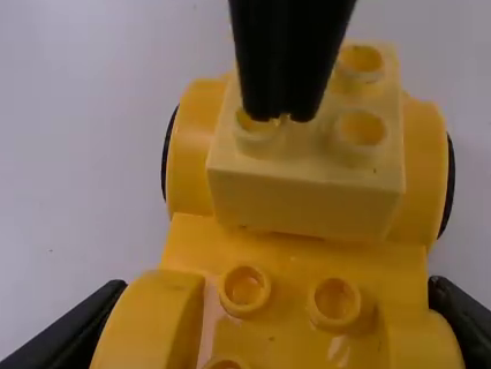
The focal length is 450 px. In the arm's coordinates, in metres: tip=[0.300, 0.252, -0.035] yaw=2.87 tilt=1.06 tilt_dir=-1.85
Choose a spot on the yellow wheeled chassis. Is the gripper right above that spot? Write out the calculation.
Yellow wheeled chassis: pixel (289, 255)
Going straight down, the gripper lands at: (276, 304)
Gap right in the picture ~ 0.003 m
Gap up in the picture ~ 0.005 m
Picture right, in the arm's axes = (cos(yaw), sin(yaw)) = (cos(2.87), sin(2.87)) = (-0.963, 0.268)
Picture up, in the arm's axes = (-sin(yaw), cos(yaw)) = (-0.268, -0.963)
Move = gap right * picture right + gap up * picture up = 0.003 * (-0.963, 0.268) + 0.005 * (-0.268, -0.963) = (-0.004, -0.004) m
New position = tip + move = (0.300, 0.252) + (-0.004, -0.004) = (0.296, 0.248) m
Distance to move = sqrt((-0.004)**2 + (-0.004)**2) = 0.006 m
Lined up (within 0.02 m)? 0.006 < 0.02, so yes
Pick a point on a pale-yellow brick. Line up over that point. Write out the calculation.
Pale-yellow brick: pixel (307, 201)
Going straight down, the gripper lands at: (276, 304)
Gap right in the picture ~ 0.005 m
Gap up in the picture ~ 0.009 m
Picture right, in the arm's axes = (cos(yaw), sin(yaw)) = (cos(2.87), sin(2.87)) = (-0.963, 0.268)
Picture up, in the arm's axes = (-sin(yaw), cos(yaw)) = (-0.268, -0.963)
Move = gap right * picture right + gap up * picture up = 0.005 * (-0.963, 0.268) + 0.009 * (-0.268, -0.963) = (-0.007, -0.007) m
New position = tip + move = (0.300, 0.252) + (-0.007, -0.007) = (0.293, 0.245) m
Distance to move = sqrt((-0.007)**2 + (-0.007)**2) = 0.010 m
Lined up to begin with (within 0.02 m)? 0.010 < 0.02, so yes
